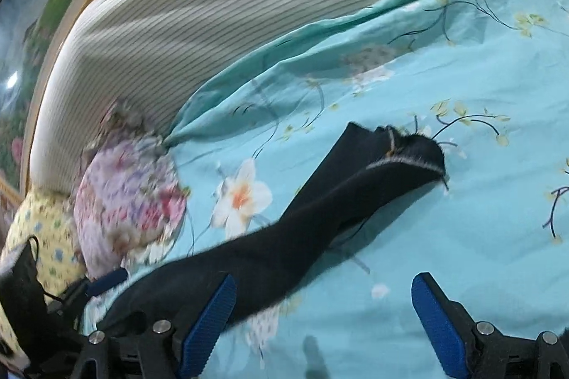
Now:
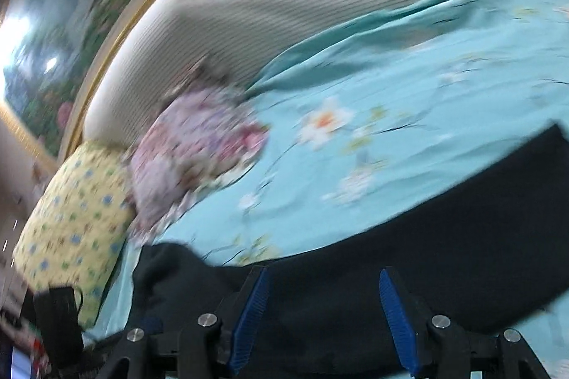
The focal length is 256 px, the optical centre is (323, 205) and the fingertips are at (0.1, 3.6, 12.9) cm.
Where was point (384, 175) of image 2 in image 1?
[295, 331]
